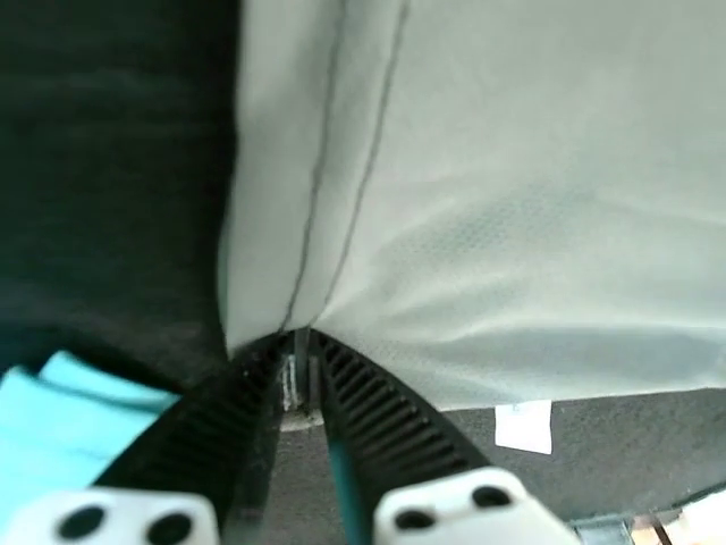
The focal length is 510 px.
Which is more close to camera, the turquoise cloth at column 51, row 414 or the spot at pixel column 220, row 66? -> the spot at pixel column 220, row 66
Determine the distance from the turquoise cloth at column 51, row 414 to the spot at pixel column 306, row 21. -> 11.3 cm
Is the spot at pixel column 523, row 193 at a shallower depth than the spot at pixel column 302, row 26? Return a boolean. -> false
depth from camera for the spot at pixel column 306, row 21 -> 9.1 cm
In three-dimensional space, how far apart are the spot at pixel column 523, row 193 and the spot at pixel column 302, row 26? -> 7.0 cm
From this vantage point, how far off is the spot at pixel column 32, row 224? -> 10.7 cm
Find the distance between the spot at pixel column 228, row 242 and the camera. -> 11.6 cm
